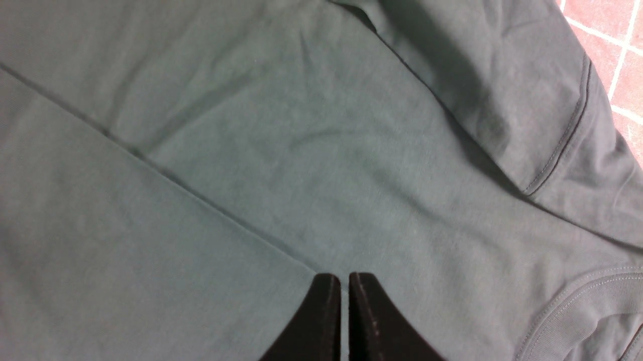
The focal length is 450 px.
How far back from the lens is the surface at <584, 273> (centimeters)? 27.8 centimetres
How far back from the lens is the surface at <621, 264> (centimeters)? 28.3 centimetres
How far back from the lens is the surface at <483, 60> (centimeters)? 24.6 centimetres
